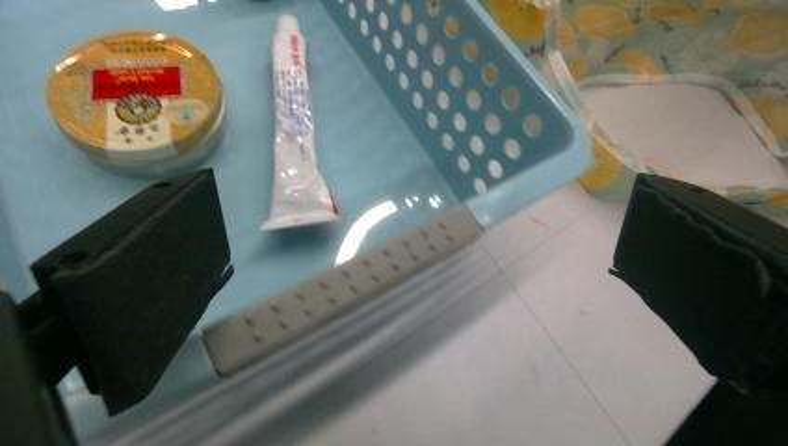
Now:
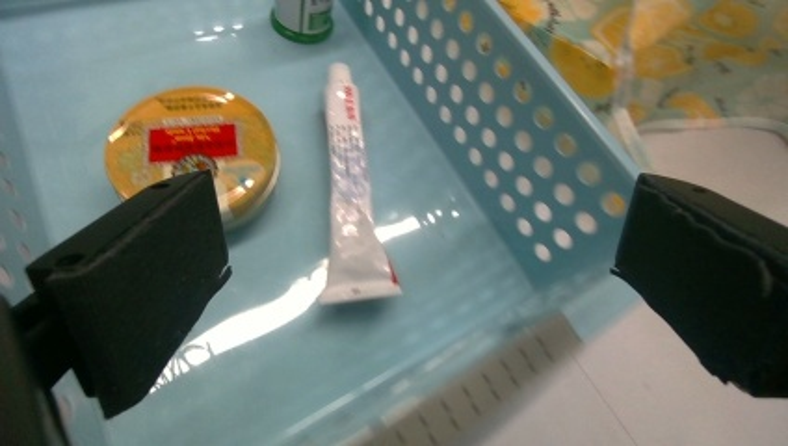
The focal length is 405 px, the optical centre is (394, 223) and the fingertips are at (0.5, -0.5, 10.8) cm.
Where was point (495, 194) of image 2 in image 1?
[437, 135]
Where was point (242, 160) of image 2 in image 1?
[186, 99]
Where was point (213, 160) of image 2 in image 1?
[157, 98]
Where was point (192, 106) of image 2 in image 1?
[136, 49]
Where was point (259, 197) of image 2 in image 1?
[204, 135]
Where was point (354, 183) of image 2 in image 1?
[297, 122]
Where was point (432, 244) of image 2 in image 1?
[375, 183]
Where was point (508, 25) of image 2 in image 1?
out of view
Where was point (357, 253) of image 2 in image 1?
[299, 187]
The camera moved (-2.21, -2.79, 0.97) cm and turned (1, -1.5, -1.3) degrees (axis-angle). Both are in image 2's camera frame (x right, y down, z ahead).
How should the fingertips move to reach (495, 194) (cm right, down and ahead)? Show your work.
Match in image 1: (437, 135)
Lens distortion: small
Corrected for the turn = (437, 135) rotated by (-1, 1.5, 1.3) degrees = (449, 143)
Parallax in y = 143 - 194 = -51 px
Pixels from centre = 143 - 223 = -80 px
Depth = (focal length · move down - pixels from centre · move ahead) / parallax = (405 · (-2.79) - (-80) · 0.97) / (-51) = (-1129.95 - (-77.6)) / (-51) = -1052.35 / (-51) = 20.6 cm
Right of the camera = (x - centre x) · depth / focal length = (495 - 394) · 20.6 / 405 = 5.1 cm
Down from the camera = (y - centre y) · depth / focal length = (194 - 223) · 20.6 / 405 = -1.5 cm
From the fingertips = (right, down, depth) - fingertips = (5.1, -1.5, 20.6) - (0.5, -0.5, 10.8) = (4.6, -1.0, 9.8) cm
Between the fingers? no
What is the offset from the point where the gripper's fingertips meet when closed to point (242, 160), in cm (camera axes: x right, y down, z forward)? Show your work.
Match in image 1: (186, 99)
Lens distortion: small
Corrected for the turn = (186, 99) rotated by (-1, 1.5, 1.3) degrees = (203, 104)
Parallax in y = 104 - 160 = -56 px
Pixels from centre = 104 - 223 = -119 px
Depth = (focal length · move down - pixels from centre · move ahead) / parallax = (405 · (-2.79) - (-119) · 0.97) / (-56) = (-1129.95 - (-115.43)) / (-56) = -1014.52 / (-56) = 18.1 cm
Right of the camera = (x - centre x) · depth / focal length = (242 - 394) · 18.1 / 405 = -6.8 cm
Down from the camera = (y - centre y) · depth / focal length = (160 - 223) · 18.1 / 405 = -2.8 cm
From the fingertips = (right, down, depth) - fingertips = (-6.8, -2.8, 18.1) - (0.5, -0.5, 10.8) = (-7.3, -2.3, 7.3) cm
Between the fingers? no
